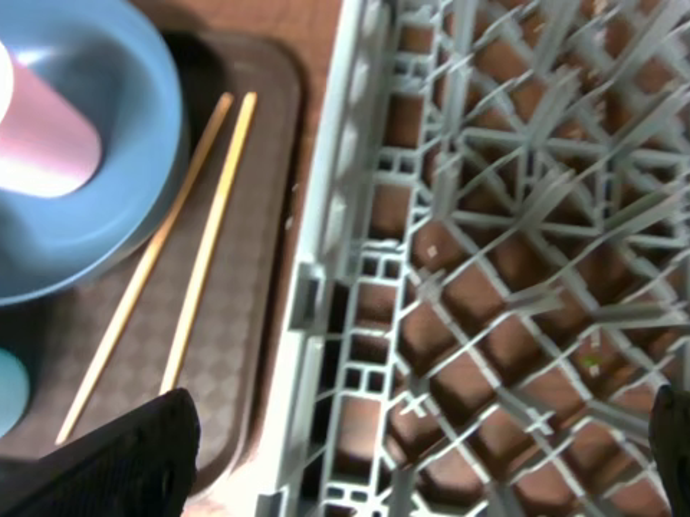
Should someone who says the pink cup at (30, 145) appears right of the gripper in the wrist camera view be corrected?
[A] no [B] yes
[B]
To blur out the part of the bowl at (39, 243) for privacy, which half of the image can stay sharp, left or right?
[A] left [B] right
[B]
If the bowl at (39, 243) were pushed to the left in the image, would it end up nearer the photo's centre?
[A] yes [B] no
[B]
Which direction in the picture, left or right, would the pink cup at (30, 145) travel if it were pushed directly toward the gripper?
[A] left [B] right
[B]
